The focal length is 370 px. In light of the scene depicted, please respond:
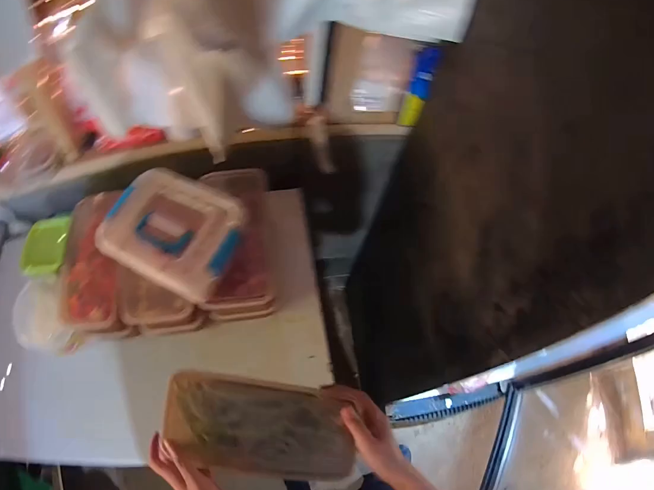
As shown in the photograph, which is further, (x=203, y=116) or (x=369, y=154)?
(x=369, y=154)

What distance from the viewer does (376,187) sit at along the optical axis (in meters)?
1.030

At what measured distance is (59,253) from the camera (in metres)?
0.541

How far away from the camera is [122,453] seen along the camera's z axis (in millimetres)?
533

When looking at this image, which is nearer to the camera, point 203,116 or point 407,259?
point 203,116

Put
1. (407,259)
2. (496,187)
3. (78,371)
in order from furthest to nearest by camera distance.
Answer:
(407,259), (78,371), (496,187)

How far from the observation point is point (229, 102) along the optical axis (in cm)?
51.2

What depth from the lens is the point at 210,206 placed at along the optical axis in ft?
1.616

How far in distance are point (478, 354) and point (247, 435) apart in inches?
15.16

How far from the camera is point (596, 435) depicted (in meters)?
1.426

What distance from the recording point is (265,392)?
43.9 cm

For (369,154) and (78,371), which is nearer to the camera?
(78,371)

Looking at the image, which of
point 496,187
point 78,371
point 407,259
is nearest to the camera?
point 496,187

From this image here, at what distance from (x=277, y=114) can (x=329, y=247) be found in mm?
897

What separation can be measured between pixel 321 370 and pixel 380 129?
0.524 meters

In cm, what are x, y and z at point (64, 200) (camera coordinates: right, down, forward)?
(-63.1, -12.8, 71.6)

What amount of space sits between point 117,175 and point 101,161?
0.059 meters

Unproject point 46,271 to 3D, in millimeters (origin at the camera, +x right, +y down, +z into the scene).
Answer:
(-513, 30, 525)

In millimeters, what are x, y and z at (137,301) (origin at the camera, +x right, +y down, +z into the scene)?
(-318, 88, 552)

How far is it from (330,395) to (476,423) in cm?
127.1

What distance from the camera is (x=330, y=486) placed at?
4.192 feet

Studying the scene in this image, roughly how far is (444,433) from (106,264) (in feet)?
4.788

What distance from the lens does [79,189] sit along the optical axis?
0.705 metres
